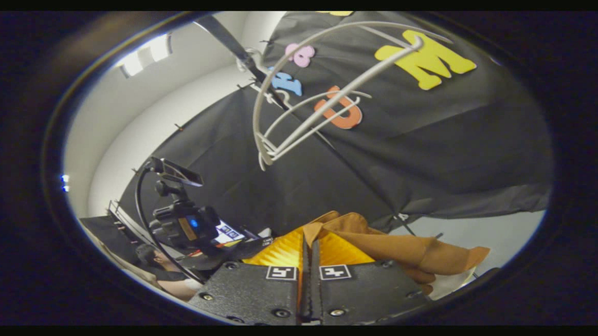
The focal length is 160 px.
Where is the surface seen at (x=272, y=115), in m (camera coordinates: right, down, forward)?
(-0.177, -0.392, 0.952)

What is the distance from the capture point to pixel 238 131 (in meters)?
1.125

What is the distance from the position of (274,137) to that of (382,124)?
26.88 inches

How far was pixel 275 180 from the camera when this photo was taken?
121.4cm

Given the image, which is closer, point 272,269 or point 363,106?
point 272,269

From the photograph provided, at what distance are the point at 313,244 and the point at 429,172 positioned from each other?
90.0 centimetres

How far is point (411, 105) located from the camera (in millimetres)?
475

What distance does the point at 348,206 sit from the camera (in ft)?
3.514

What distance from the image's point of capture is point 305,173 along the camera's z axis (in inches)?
42.91

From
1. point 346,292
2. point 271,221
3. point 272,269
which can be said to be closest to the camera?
point 346,292

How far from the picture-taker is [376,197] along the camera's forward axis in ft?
3.218

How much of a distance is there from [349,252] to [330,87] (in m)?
0.888

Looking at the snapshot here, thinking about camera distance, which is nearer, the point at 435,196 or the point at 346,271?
the point at 346,271

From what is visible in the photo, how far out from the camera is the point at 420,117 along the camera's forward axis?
1.591 ft

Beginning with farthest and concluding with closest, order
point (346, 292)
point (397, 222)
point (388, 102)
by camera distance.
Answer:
point (397, 222) → point (388, 102) → point (346, 292)

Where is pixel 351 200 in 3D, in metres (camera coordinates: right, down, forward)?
(0.375, 0.258, 1.039)

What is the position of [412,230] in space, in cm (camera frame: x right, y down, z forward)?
(85.7, 52.1, 83.5)

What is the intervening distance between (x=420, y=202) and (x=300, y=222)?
1039 millimetres

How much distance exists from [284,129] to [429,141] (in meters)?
0.868

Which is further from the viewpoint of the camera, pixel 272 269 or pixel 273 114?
pixel 273 114

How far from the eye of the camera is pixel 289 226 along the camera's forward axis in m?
1.385

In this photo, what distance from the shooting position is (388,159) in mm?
793

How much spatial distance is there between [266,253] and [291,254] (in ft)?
0.058
